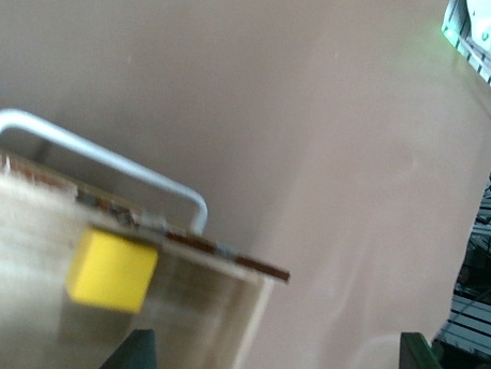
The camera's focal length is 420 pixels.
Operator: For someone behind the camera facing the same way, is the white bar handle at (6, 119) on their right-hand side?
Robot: no
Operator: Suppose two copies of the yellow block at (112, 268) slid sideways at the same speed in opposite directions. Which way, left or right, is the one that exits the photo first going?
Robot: left
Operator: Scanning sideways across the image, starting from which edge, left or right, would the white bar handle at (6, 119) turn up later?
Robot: right
